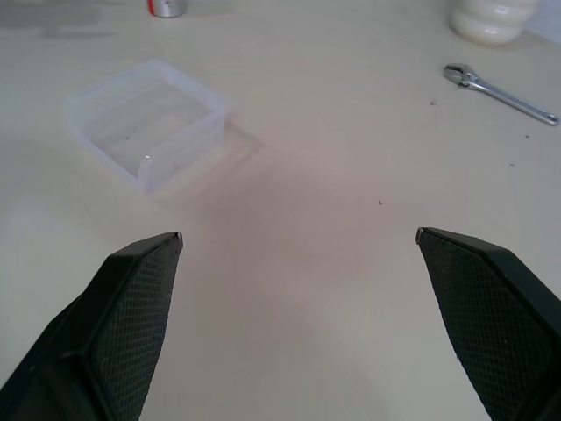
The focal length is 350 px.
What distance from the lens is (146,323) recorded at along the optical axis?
0.07 m

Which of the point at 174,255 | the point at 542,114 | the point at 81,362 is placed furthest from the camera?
the point at 542,114

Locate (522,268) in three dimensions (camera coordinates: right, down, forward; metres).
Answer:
(0.050, 0.012, 0.069)

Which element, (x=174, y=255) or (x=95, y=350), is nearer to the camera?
(x=95, y=350)

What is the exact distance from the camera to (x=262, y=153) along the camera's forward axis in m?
0.34

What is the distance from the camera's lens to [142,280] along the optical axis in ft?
0.24

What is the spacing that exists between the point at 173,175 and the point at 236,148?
6.9 cm

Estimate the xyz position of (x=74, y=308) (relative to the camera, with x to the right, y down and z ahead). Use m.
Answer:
(-0.036, 0.018, 0.061)

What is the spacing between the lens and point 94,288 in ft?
0.21

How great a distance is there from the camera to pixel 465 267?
78 millimetres

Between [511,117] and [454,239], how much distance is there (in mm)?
426

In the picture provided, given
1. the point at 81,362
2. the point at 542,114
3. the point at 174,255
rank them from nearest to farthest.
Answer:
the point at 81,362, the point at 174,255, the point at 542,114

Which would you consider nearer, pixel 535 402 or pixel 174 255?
pixel 535 402

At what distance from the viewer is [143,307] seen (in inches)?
2.89

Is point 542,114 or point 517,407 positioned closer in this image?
point 517,407

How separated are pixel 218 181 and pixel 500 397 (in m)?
0.28

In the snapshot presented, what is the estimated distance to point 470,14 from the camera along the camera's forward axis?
526 mm

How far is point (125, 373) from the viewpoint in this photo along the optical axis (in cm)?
6.5

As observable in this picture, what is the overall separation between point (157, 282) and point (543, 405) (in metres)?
0.08

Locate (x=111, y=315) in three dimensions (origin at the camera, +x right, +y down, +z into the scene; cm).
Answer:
(-2.9, 1.9, 6.1)

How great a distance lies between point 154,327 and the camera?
7.9 centimetres
